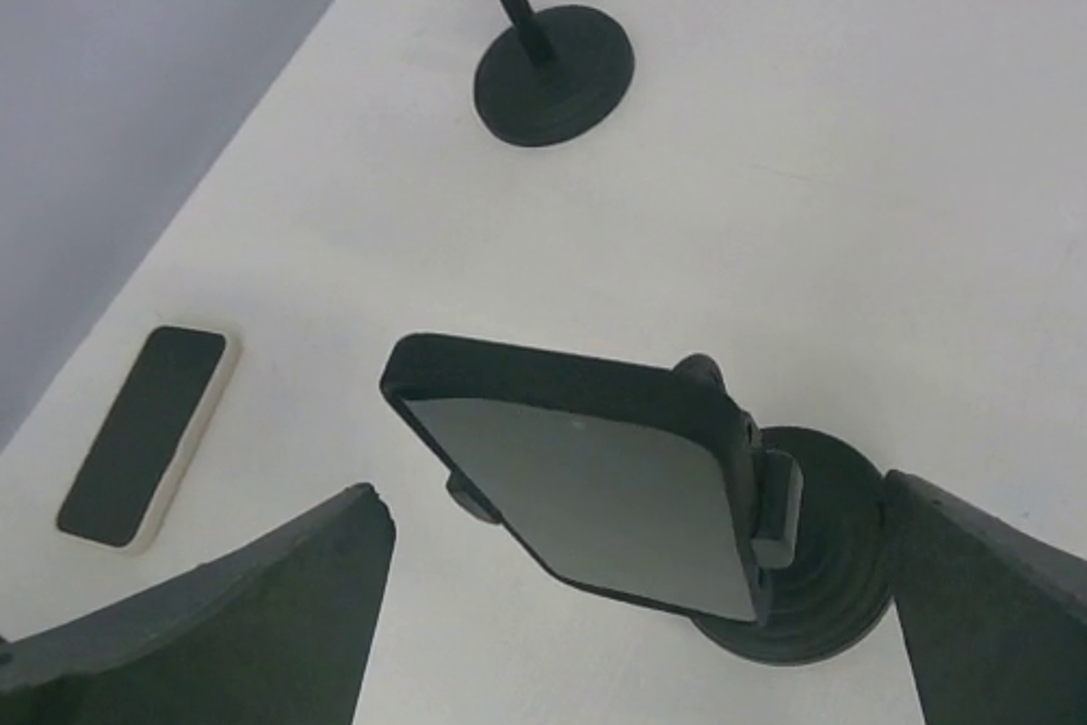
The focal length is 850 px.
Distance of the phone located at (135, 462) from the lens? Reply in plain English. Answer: The camera is separated from the phone located at (135, 462) by 523 millimetres.
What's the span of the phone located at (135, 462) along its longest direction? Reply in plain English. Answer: The actual length of the phone located at (135, 462) is close to 146 millimetres.
